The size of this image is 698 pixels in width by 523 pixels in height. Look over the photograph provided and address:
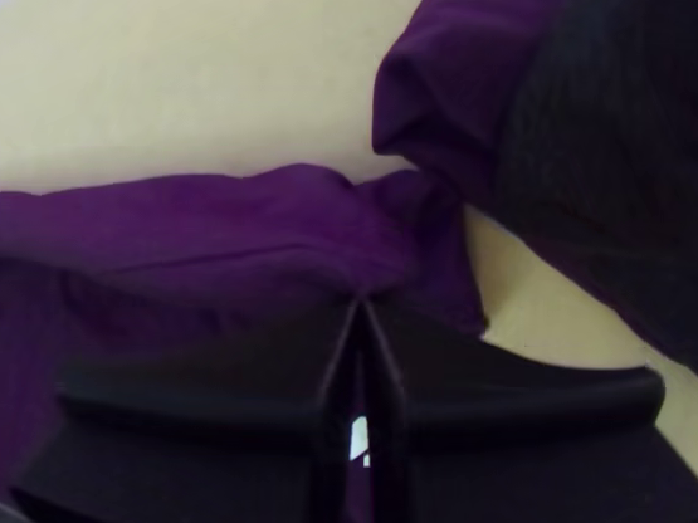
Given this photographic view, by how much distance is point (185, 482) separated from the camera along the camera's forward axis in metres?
0.04

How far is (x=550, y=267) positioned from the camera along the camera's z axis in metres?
0.19

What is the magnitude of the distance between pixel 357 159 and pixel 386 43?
0.06m

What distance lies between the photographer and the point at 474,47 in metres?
0.12

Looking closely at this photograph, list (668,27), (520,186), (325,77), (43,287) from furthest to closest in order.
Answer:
(43,287) > (325,77) > (520,186) > (668,27)

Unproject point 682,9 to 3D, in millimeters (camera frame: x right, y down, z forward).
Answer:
(94, -66, 78)

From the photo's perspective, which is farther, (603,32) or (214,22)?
(214,22)

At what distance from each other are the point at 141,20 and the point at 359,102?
15.8 centimetres

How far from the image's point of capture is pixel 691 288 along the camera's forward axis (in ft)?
0.44

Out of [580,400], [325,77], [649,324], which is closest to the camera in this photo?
[580,400]

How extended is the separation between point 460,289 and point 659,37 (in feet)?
0.44

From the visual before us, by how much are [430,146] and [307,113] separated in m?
0.07

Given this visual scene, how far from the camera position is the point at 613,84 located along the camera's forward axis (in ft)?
0.32

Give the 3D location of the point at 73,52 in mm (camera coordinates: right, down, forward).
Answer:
(-198, -138, 233)

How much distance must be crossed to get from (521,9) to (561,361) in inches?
6.43

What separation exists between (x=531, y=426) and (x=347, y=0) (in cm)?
22.4

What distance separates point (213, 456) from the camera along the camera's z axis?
0.04m

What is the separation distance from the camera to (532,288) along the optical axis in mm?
195

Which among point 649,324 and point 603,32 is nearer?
point 603,32

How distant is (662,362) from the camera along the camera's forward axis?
18.4 centimetres

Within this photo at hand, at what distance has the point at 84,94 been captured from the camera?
0.760 ft

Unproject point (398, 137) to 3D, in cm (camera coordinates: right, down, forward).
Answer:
(1.9, -4.9, 16.5)

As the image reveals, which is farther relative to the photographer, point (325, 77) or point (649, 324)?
point (325, 77)
